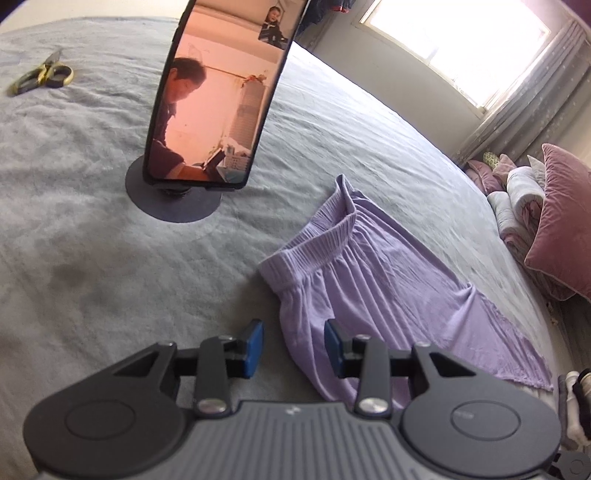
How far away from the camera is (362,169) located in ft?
1.378

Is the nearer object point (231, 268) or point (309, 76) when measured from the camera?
point (231, 268)

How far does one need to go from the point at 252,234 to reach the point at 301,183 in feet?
0.364

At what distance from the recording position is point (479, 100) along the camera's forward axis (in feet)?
5.878

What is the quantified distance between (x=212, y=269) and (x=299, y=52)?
1414 mm

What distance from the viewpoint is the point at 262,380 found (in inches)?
5.72

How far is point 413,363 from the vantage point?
0.279 ft

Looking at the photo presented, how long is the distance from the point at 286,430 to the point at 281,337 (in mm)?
117

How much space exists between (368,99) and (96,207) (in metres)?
1.259

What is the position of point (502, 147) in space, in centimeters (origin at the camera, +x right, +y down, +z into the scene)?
(177.8, -95.6, 169.8)

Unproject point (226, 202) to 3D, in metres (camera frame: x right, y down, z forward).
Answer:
(-0.056, -0.049, 0.224)

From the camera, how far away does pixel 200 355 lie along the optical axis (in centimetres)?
8.6

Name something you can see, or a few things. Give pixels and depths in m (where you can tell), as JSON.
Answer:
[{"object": "scissors", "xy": [45, 74]}, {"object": "phone", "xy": [218, 102], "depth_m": 0.145}]

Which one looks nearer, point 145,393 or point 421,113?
point 145,393

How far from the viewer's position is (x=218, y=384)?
7.0 centimetres

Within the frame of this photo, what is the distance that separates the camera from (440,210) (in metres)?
0.531

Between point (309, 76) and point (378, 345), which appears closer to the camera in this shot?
point (378, 345)

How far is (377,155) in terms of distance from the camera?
51.2cm
